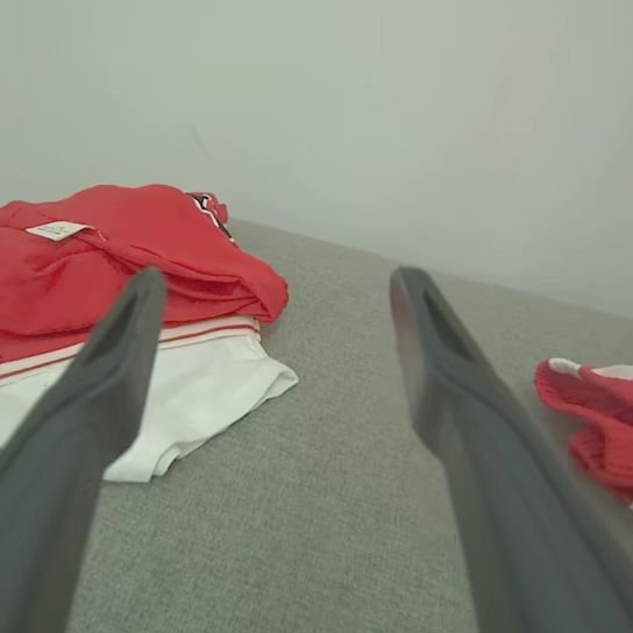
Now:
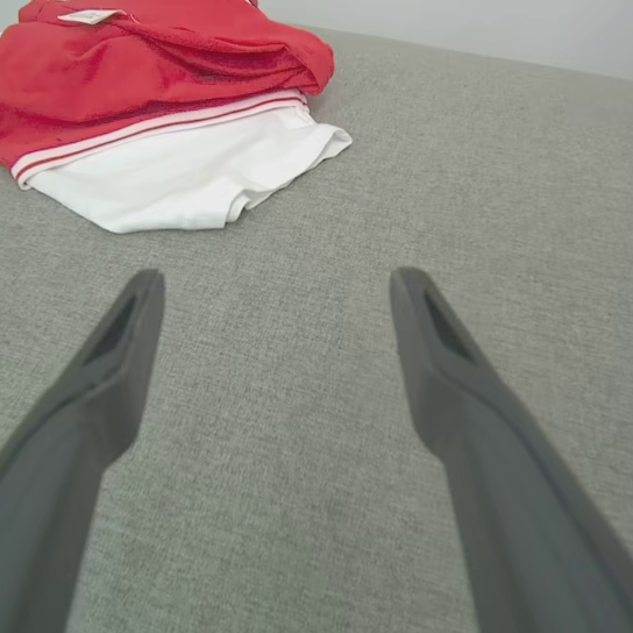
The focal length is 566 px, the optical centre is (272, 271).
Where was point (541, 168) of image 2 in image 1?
hidden
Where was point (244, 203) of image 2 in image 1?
[175, 455]
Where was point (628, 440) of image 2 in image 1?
out of view
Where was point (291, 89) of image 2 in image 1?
[244, 316]
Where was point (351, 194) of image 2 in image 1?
[290, 446]
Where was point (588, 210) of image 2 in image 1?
hidden
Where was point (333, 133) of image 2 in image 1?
[279, 371]
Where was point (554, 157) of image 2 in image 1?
hidden
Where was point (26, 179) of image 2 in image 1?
out of view
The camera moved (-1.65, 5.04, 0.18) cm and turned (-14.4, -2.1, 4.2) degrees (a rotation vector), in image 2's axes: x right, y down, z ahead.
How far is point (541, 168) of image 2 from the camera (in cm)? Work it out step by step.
Match in image 1: hidden, so can't triangulate
Depth ~ 29.5 cm
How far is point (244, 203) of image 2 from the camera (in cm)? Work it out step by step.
Match in image 1: (175, 455)
Lens distortion: small
Corrected for the turn = (175, 455) rotated by (14.4, 2.1, -4.2) degrees = (208, 312)
Parallax in y = 312 - 203 = 109 px
Pixels from centre = 312 - 271 = 41 px
Depth = (focal length * move down - pixels from centre * move ahead) / parallax = (566 * 5.04 - 41 * 0.18) / 109 = (2852.64 - 7.38) / 109 = 2845.26 / 109 = 26.1 cm
